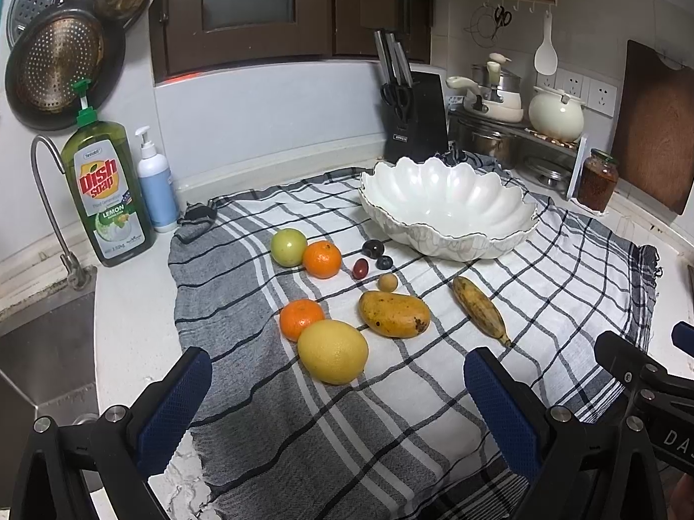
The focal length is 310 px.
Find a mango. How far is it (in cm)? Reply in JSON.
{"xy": [393, 314], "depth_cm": 29.0}
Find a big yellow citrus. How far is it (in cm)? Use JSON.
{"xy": [333, 351], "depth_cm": 24.0}
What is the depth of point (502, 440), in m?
0.070
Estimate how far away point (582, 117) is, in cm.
52.8
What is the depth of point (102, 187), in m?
0.337
